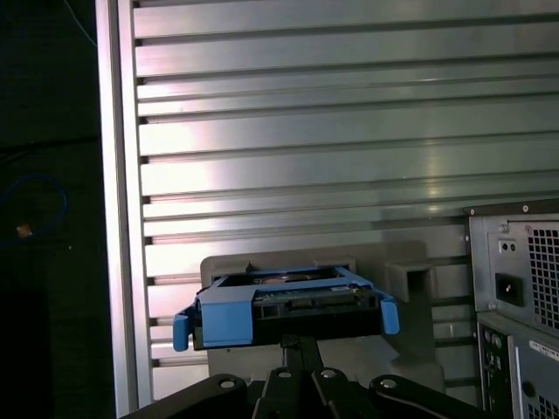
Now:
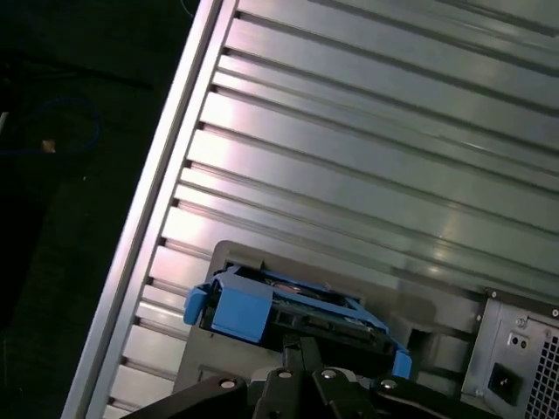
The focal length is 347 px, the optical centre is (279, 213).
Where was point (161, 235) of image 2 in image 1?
[146, 275]
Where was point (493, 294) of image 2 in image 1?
[472, 212]
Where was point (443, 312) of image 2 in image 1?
[433, 246]
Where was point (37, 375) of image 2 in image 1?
out of view
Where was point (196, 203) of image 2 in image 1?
[168, 234]
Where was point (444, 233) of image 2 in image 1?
[411, 172]
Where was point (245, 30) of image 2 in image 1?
[151, 55]
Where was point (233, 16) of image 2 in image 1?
[134, 45]
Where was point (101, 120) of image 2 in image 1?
[64, 187]
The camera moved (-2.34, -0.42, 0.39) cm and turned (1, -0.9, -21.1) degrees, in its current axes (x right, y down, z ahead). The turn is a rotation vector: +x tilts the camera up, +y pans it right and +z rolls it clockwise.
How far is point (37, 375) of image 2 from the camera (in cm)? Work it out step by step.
Match in image 1: out of view, so can't triangulate
Depth by eye ~ 109.4 cm
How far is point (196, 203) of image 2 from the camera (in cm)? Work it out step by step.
Match in image 1: (168, 234)
Lens distortion: small
Without the rotation = (168, 234) rotated by (-1, 0.9, 21.1) degrees = (173, 200)
Disparity in x = 173 - 196 = -23 px
Pixels from centre = 173 - 279 = -106 px
Depth = (focal length * move right - pixels from centre * move ahead) / disparity = (347 * (-2.34) - (-106) * 0.39) / (-23) = (-811.98 - (-41.34)) / (-23) = -770.64 / (-23) = 33.5 cm
